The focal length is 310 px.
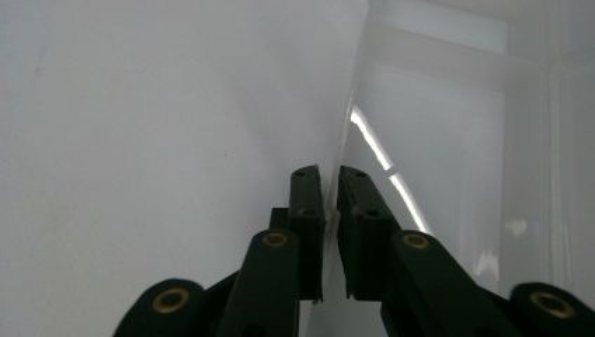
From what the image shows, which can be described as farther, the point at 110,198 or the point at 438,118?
the point at 438,118

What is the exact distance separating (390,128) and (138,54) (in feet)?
0.420

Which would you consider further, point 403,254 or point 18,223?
point 18,223

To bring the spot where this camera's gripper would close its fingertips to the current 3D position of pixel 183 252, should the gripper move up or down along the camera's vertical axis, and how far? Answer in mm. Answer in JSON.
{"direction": "down", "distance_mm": 27}

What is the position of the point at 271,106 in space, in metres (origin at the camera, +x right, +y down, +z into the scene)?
(-0.012, -0.029, 0.143)

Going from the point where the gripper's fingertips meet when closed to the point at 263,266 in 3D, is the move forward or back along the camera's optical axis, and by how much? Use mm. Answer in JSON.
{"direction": "back", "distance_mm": 52}

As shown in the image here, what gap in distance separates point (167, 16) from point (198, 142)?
71 mm

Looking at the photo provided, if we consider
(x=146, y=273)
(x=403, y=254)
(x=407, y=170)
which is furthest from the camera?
(x=407, y=170)

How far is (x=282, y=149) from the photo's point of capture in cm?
13.8

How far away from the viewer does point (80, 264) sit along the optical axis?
11.9 centimetres

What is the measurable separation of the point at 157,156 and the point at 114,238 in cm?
3.7

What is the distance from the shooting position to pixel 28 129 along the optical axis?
13.3 cm

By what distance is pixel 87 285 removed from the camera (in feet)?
0.385

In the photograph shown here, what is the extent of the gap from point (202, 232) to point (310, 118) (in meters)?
0.070

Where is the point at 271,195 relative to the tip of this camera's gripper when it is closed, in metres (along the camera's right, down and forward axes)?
(-0.020, 0.005, 0.020)

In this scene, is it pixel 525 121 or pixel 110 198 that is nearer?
pixel 110 198

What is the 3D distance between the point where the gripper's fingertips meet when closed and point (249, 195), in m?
0.035

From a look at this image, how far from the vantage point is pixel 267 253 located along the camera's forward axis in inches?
2.53

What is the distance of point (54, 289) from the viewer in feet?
0.382

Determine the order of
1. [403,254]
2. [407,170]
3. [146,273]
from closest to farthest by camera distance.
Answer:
[403,254] < [146,273] < [407,170]

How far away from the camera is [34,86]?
13.9 centimetres

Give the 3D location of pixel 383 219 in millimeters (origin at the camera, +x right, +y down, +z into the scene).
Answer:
(21, 12, 73)

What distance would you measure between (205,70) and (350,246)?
4.34 inches

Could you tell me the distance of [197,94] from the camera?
0.467 ft

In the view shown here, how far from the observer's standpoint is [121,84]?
141 millimetres

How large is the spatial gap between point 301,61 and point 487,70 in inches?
4.03

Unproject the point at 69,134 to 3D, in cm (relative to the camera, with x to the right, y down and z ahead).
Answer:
(-10.0, -1.5, 13.4)
